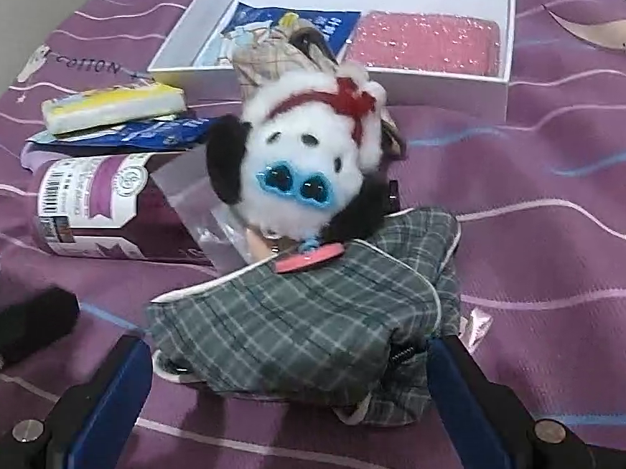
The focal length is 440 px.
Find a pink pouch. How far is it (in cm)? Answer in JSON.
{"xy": [399, 41], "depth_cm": 26.9}
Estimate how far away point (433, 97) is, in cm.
23.7
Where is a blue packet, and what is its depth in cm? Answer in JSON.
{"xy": [248, 19], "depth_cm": 36.2}
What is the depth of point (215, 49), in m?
0.352
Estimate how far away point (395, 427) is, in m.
0.130
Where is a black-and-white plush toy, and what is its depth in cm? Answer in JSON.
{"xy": [296, 165], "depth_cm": 15.2}
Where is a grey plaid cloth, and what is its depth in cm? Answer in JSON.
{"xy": [339, 333], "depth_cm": 11.7}
